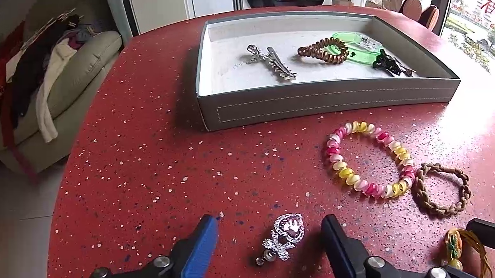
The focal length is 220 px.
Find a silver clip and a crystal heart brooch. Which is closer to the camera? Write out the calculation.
Silver clip: pixel (273, 61), depth ≈ 22.3 cm
Crystal heart brooch: pixel (284, 236), depth ≈ 11.6 cm
Depths: 11.6 < 22.3
Answer: crystal heart brooch
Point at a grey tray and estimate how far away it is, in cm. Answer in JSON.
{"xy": [320, 100], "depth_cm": 17.0}
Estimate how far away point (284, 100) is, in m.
0.164
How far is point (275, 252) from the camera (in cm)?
10.5
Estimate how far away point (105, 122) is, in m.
0.201
